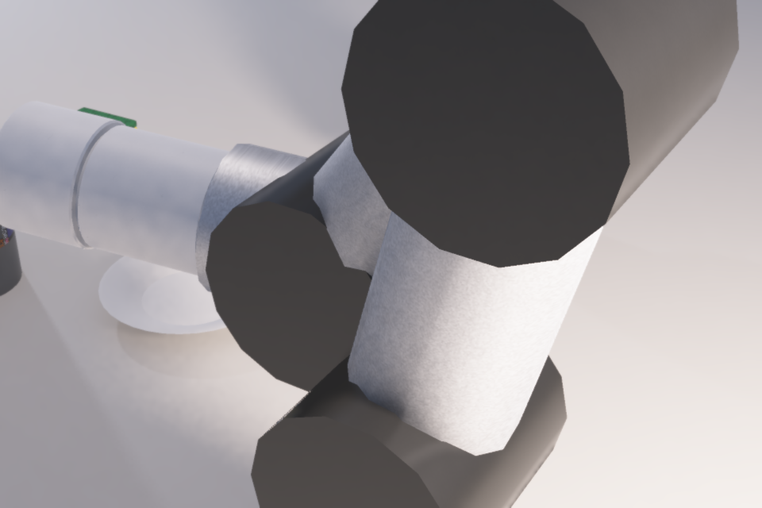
Operator: Guess how far pixel (640, 16) is from the lens. Answer in a sentence.
Robot: Pixel (640, 16) is at a depth of 14.6 inches.
Operator: Guess how far pixel (146, 312) is from the lens. Answer in a sentence.
Robot: Pixel (146, 312) is at a depth of 35.6 inches.
Operator: Guess how far pixel (738, 188) is from the lens. Answer in a sentence.
Robot: Pixel (738, 188) is at a depth of 42.9 inches.
Operator: Guess how far pixel (444, 31) is from the lens. Answer in a sentence.
Robot: Pixel (444, 31) is at a depth of 14.6 inches.
